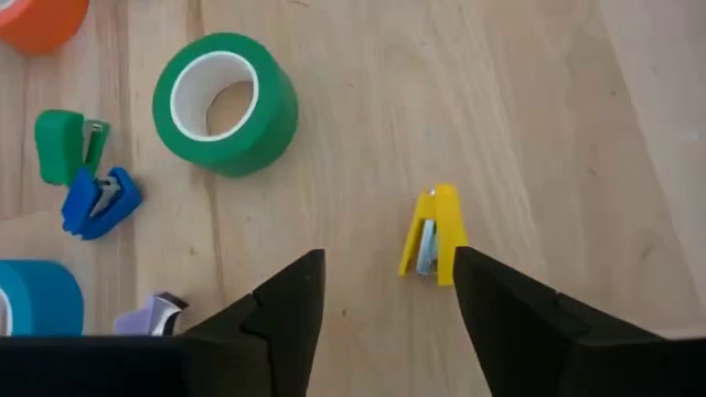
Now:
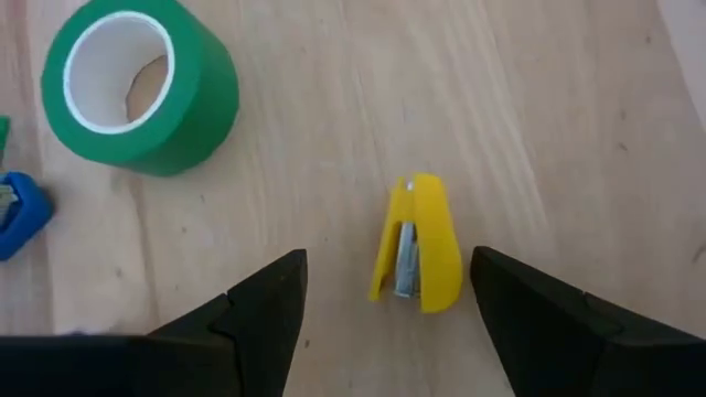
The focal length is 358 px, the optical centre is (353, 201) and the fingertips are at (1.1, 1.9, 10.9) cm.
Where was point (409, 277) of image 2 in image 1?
[429, 260]
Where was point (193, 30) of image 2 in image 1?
[273, 69]
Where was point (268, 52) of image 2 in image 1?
[322, 84]
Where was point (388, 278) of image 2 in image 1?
[413, 260]
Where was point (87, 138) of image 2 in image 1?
[186, 143]
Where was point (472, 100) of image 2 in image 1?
[481, 131]
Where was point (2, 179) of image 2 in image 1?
[108, 172]
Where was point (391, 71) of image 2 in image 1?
[419, 105]
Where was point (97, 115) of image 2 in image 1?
[191, 125]
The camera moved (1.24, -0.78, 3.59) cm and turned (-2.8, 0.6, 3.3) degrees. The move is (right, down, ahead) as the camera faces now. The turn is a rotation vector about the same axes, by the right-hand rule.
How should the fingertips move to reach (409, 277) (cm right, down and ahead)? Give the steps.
In image 1: (429, 260)
Lens distortion: small
With the camera's turn undone = (429, 260) rotated by (2.8, -0.6, -3.3) degrees = (427, 238)
Shift in y = 238 - 277 = -39 px
Pixels from centre = 238 - 201 = 37 px
Depth = (focal length · move down - pixels from centre · move ahead) / shift = (358 · (-0.78) - 37 · 3.59) / (-39) = (-279.24 - 132.83) / (-39) = -412.07 / (-39) = 10.6 cm
Right of the camera = (x - centre x) · depth / focal length = (409 - 353) · 10.6 / 358 = 1.7 cm
Down from the camera = (y - centre y) · depth / focal length = (277 - 201) · 10.6 / 358 = 2.3 cm
From the fingertips = (right, down, depth) - fingertips = (1.7, 2.3, 10.6) - (1.1, 1.9, 10.9) = (0.6, 0.4, -0.3) cm
Between the fingers? yes
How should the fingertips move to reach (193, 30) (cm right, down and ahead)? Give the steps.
In image 1: (273, 69)
Lens distortion: small
With the camera's turn undone = (273, 69) rotated by (2.8, -0.6, -3.3) degrees = (259, 53)
Shift in x = 259 - 193 = 66 px
Pixels from centre = 259 - 353 = -94 px
Depth = (focal length · move right - pixels from centre · move ahead) / shift = (358 · 1.24 - (-94) · 3.59) / 66 = (443.92 - (-337.46)) / 66 = 781.38 / 66 = 11.8 cm
Right of the camera = (x - centre x) · depth / focal length = (193 - 353) · 11.8 / 358 = -5.3 cm
Down from the camera = (y - centre y) · depth / focal length = (30 - 201) · 11.8 / 358 = -5.6 cm
From the fingertips = (right, down, depth) - fingertips = (-5.3, -5.6, 11.8) - (1.1, 1.9, 10.9) = (-6.4, -7.5, 0.9) cm
Between the fingers? no
